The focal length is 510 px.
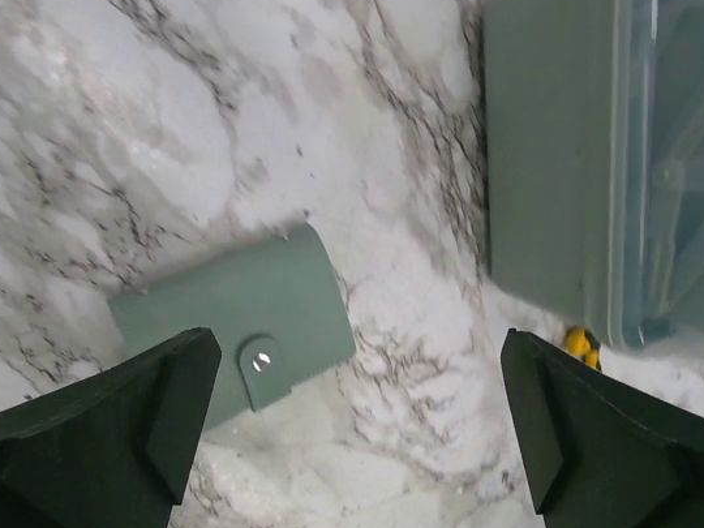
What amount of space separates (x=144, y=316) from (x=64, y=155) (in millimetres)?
76

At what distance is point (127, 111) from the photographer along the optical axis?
23.3 cm

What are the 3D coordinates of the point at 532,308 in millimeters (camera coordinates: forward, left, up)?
(378, -136, -34)

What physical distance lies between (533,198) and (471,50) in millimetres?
104

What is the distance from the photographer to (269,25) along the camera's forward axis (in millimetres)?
257

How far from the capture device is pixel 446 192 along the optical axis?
0.323 m

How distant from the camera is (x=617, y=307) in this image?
0.245m

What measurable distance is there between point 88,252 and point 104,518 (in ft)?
0.551

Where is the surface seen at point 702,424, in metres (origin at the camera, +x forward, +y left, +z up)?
(0.077, -0.056, -0.026)

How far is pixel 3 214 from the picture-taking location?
21.8 cm

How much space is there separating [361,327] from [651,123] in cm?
18.5

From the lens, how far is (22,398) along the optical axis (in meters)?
0.231

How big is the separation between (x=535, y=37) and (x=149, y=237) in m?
0.222

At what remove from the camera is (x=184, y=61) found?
0.791ft

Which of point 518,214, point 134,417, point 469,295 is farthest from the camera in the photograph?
point 469,295

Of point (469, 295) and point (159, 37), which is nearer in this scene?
point (159, 37)

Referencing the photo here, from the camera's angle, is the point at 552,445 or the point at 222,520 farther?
the point at 222,520

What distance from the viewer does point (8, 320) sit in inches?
8.82

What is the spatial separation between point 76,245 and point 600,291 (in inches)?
9.80

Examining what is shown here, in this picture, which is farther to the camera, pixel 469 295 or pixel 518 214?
pixel 469 295

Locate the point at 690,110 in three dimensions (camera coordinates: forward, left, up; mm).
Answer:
(207, -143, 65)

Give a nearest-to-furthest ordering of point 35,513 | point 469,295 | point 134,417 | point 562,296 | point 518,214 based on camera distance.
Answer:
point 35,513 → point 134,417 → point 562,296 → point 518,214 → point 469,295

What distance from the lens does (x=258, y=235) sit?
0.270 metres
